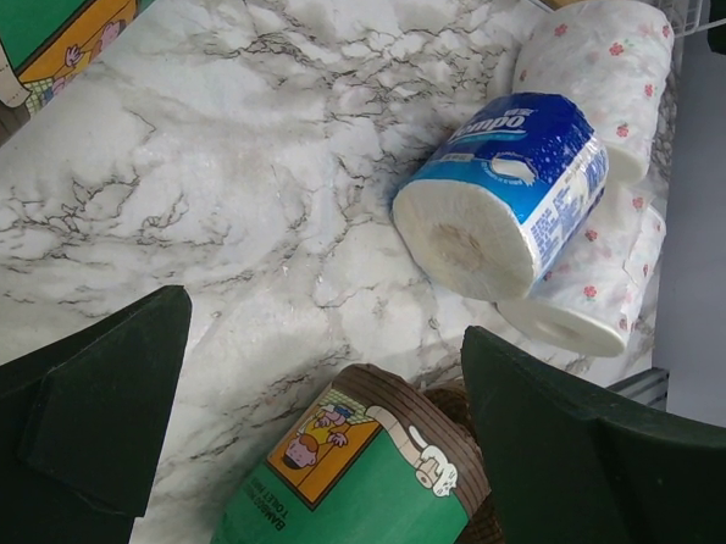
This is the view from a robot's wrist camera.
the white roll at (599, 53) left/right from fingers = Right 0.196 metres
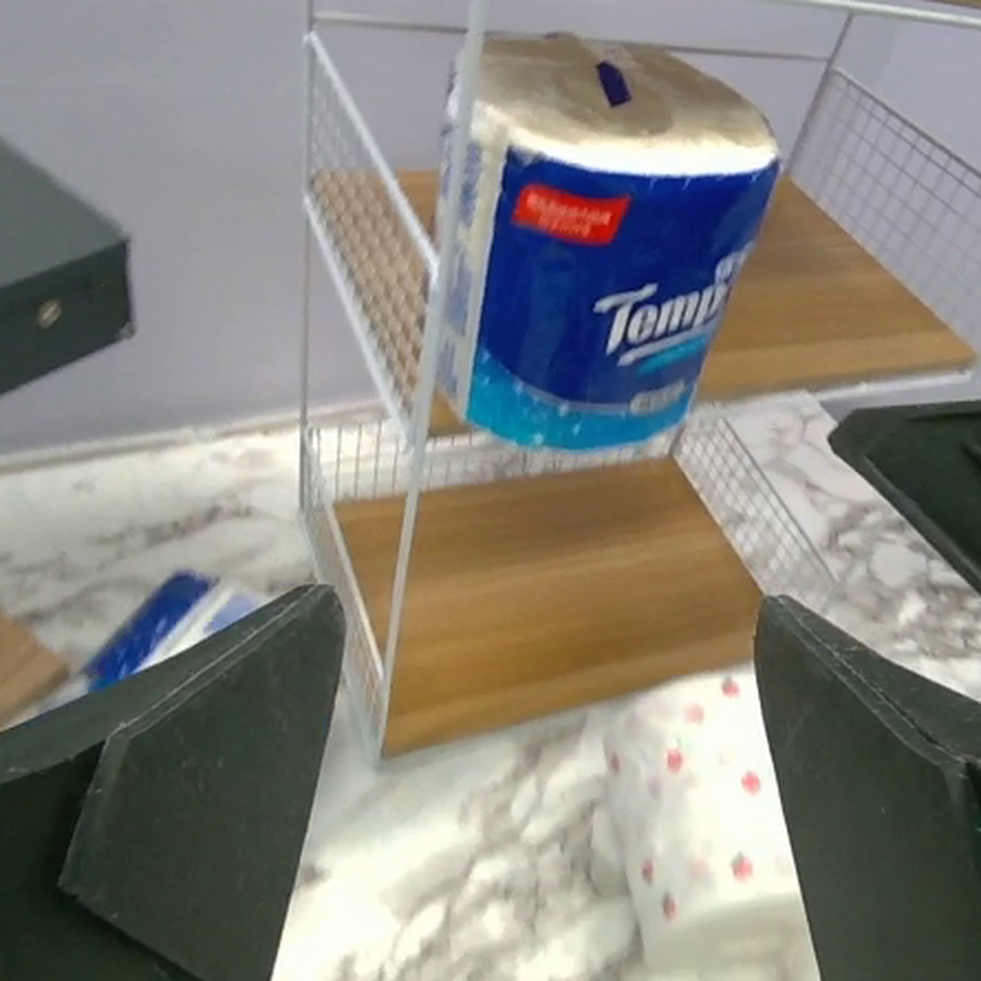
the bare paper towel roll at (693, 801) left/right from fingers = Right 0.064 metres
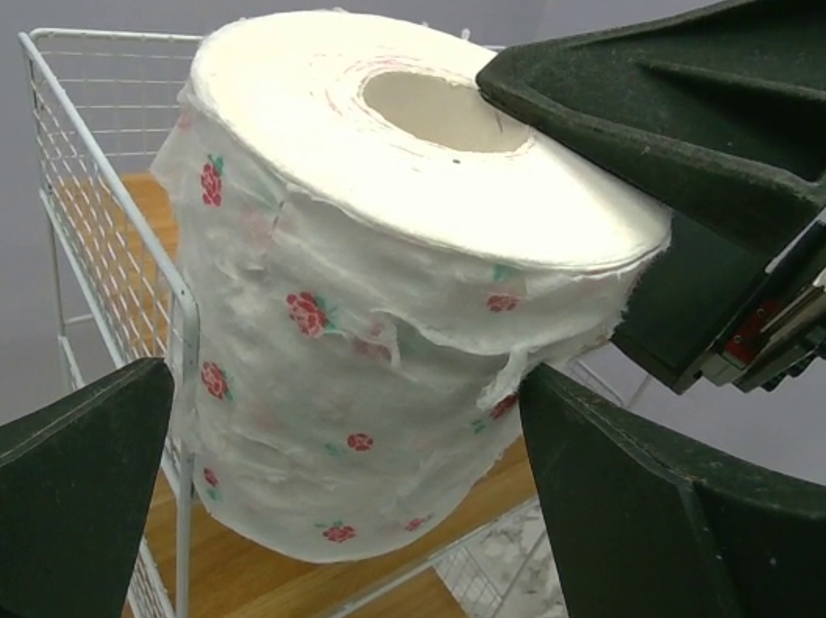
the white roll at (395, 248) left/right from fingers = Right 0.012 metres
